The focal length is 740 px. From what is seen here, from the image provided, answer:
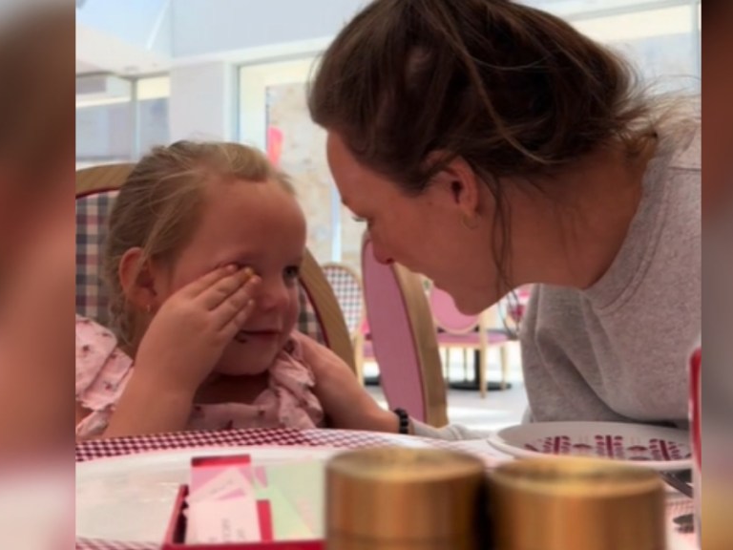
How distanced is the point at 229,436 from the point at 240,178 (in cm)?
28

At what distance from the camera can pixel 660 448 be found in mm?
350

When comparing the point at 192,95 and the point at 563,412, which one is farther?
the point at 192,95

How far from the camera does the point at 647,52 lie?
0.67 metres

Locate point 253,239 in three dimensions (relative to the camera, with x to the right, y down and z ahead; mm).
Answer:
(-93, -30, 615)

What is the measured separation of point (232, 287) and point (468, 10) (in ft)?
0.90

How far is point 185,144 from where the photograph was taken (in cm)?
72

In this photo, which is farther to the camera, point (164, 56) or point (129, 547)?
point (164, 56)

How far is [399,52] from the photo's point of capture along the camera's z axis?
480 mm

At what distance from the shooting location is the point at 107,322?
27.2 inches

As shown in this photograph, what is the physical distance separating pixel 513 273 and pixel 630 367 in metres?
0.14

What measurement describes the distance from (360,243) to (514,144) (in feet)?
1.99

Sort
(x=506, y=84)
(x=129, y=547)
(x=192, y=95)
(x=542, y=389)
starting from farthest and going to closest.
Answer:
(x=192, y=95), (x=542, y=389), (x=506, y=84), (x=129, y=547)

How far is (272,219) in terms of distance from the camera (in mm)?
621

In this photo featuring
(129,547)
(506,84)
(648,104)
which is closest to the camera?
(129,547)

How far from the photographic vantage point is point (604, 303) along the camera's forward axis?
0.64 m

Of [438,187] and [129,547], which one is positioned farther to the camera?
[438,187]

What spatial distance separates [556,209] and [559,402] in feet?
0.65

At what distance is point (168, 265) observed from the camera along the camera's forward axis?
64 centimetres

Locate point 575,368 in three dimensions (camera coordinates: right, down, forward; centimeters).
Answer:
(21, 9, 73)

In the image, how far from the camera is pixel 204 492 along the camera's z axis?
8.9 inches

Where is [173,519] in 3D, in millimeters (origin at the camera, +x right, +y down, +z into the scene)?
(-56, 70, 215)

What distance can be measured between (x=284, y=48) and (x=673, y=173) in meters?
0.55
